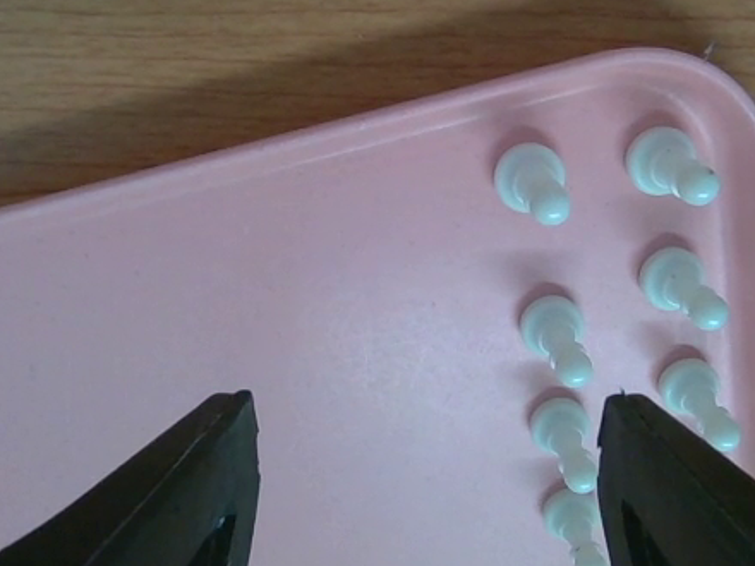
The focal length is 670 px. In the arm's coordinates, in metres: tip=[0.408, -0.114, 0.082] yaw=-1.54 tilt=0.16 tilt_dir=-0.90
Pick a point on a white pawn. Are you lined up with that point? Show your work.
White pawn: pixel (663, 163)
Where the gripper would land: (393, 248)
Offset right in the image ≈ 0.059 m
Offset up in the image ≈ 0.021 m
Image right, in the arm's axes = (cos(yaw), sin(yaw)) = (cos(-1.54), sin(-1.54)) = (0.031, -1.000)
Image up, in the arm's axes = (-sin(yaw), cos(yaw)) = (1.000, 0.031)
Move = offset right * image right + offset up * image up = 0.059 * (0.031, -1.000) + 0.021 * (1.000, 0.031) = (0.023, -0.058) m
New position = tip + move = (0.408, -0.114) + (0.023, -0.058) = (0.431, -0.172) m
Length of the move = sqrt(0.023^2 + (-0.058)^2) = 0.062 m
Lined up (within 0.02 m)? 0.062 >= 0.02, so no
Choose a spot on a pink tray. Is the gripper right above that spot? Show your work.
Pink tray: pixel (342, 271)
Where the gripper would land: (393, 248)
Offset right in the image ≈ -0.012 m
Offset up in the image ≈ -0.006 m
Image right, in the arm's axes = (cos(yaw), sin(yaw)) = (cos(-1.54), sin(-1.54)) = (0.031, -1.000)
Image up, in the arm's axes = (-sin(yaw), cos(yaw)) = (1.000, 0.031)
Move = offset right * image right + offset up * image up = -0.012 * (0.031, -1.000) + (-0.006) * (1.000, 0.031) = (-0.006, 0.012) m
New position = tip + move = (0.408, -0.114) + (-0.006, 0.012) = (0.402, -0.102) m
Length of the move = sqrt((-0.006)^2 + 0.012^2) = 0.013 m
Lined up (within 0.02 m)? 0.013 < 0.02, so yes
